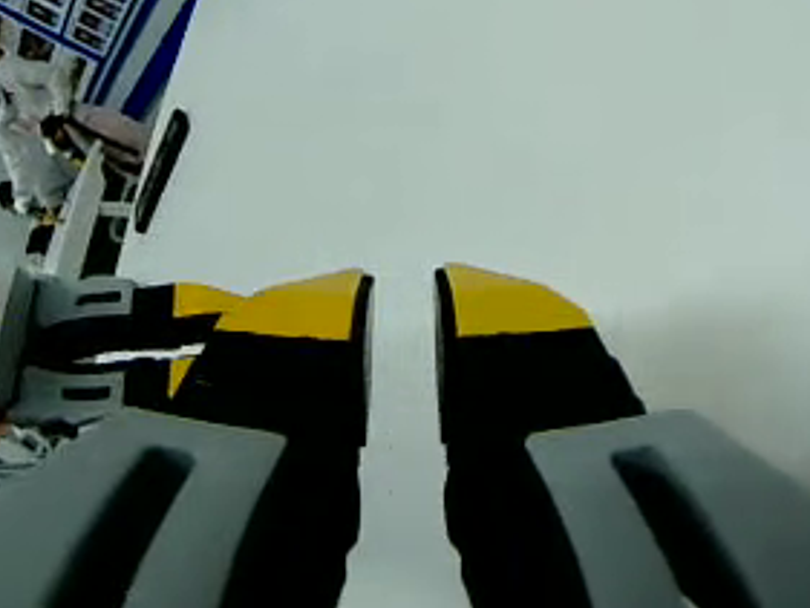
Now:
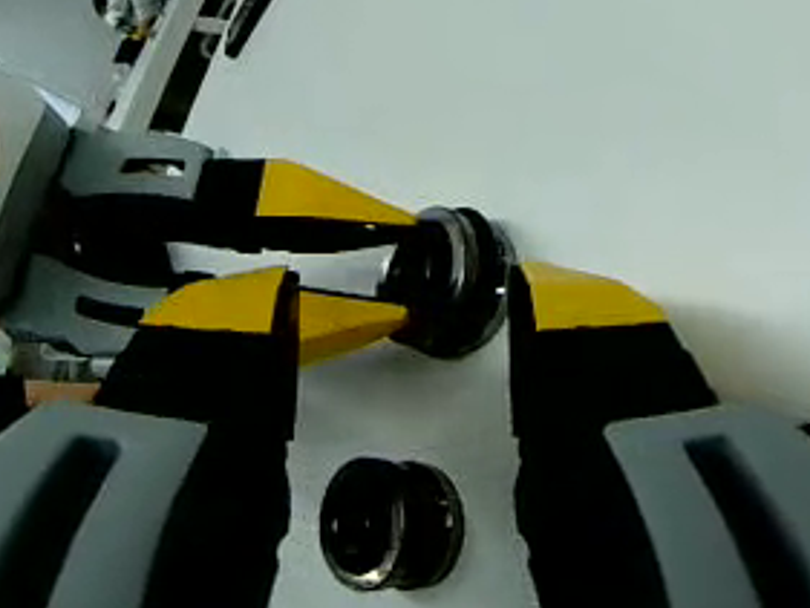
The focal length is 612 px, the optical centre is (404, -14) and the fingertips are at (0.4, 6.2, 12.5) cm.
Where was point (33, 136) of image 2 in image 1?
[12, 284]
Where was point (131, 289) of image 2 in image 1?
[102, 376]
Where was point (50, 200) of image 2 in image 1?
[29, 329]
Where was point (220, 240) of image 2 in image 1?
[151, 344]
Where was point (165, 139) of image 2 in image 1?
[103, 281]
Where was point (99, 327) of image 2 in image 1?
[83, 404]
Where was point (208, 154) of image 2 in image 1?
[136, 285]
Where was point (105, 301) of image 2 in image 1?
[83, 387]
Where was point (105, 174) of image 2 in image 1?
[64, 307]
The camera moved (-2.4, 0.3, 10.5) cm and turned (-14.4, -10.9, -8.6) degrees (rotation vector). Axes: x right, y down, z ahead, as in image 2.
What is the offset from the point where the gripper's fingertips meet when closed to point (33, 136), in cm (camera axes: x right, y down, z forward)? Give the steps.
Match in image 1: (12, 284)
Lens distortion: too large to triangulate
Estimated depth ≈ 16.7 cm
Right of the camera ≈ -12.0 cm
Down from the camera ≈ 4.8 cm
Offset = (right, down, depth) − fingertips = (-12.0, 4.8, 16.7) − (0.4, 6.2, 12.5) = (-12.4, -1.4, 4.2) cm
Between the fingers? no
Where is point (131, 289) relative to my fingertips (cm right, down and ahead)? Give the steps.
Match in image 1: (102, 376)
Lens distortion: too large to triangulate
Estimated depth ≈ 15.3 cm
Right of the camera ≈ -8.1 cm
Down from the camera ≈ 9.0 cm
Offset = (right, down, depth) − fingertips = (-8.1, 9.0, 15.3) − (0.4, 6.2, 12.5) = (-8.5, 2.8, 2.8) cm
Between the fingers? no
